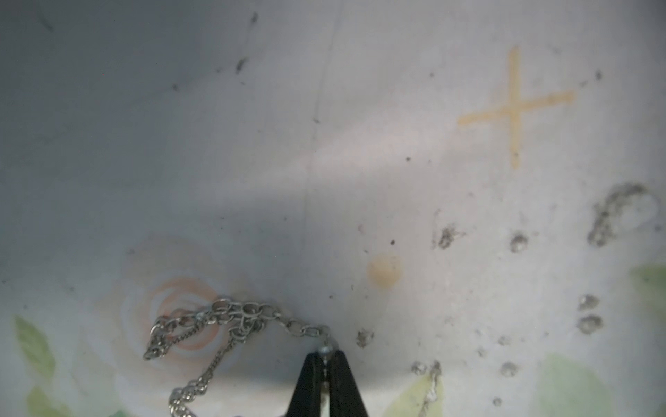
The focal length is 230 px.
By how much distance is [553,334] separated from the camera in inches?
3.24

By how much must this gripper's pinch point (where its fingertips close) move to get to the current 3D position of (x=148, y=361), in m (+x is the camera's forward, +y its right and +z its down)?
(0.001, -0.073, 0.003)

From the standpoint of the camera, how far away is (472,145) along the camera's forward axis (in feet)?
0.234

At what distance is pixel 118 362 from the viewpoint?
9.7 cm

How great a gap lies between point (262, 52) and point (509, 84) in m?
0.073

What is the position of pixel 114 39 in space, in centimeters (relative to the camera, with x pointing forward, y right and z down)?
(7.1, -6.4, -5.3)

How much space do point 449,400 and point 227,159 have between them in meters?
0.118

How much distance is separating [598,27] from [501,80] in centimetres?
2.5

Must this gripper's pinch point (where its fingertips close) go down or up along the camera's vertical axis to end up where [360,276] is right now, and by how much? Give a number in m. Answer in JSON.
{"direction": "up", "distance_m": 0.033}

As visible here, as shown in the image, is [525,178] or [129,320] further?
[129,320]

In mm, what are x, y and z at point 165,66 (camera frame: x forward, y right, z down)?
(72, -50, -46)

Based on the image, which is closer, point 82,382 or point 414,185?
point 414,185

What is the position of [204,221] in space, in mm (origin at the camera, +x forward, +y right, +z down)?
(82, -43, -1)

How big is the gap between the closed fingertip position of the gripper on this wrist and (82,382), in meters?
0.107

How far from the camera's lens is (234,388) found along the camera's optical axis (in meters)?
0.095

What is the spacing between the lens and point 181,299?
8.9cm

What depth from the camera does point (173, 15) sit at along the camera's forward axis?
0.069 m

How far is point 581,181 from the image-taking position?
0.233 feet

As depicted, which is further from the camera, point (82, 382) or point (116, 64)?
point (82, 382)

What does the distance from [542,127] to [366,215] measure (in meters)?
0.057

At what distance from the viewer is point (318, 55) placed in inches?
2.71

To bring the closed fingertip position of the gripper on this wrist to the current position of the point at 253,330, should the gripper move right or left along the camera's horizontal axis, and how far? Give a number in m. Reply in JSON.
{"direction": "left", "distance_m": 0.028}

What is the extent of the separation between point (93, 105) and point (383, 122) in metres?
0.094

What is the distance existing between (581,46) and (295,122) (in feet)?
0.267

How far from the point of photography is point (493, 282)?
0.263ft
